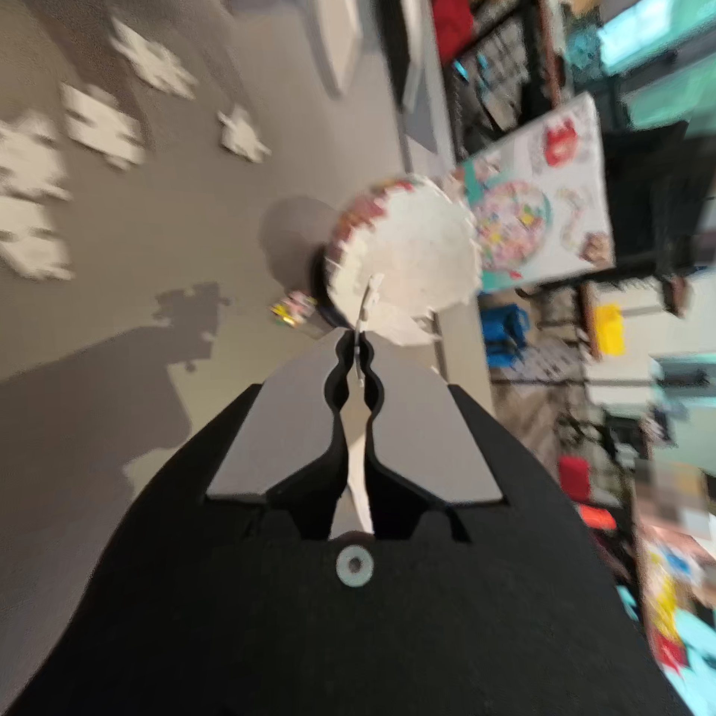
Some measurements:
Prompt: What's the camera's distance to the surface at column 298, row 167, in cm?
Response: 26.9 centimetres

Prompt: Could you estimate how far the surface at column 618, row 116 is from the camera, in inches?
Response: 61.1 inches

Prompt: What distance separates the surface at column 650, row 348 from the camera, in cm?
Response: 426.4 centimetres

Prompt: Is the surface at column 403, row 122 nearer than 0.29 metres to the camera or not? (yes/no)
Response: no

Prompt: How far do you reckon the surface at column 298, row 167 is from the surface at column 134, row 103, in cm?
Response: 12.2 centimetres

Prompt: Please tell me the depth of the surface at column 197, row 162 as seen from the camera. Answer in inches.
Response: 8.0 inches

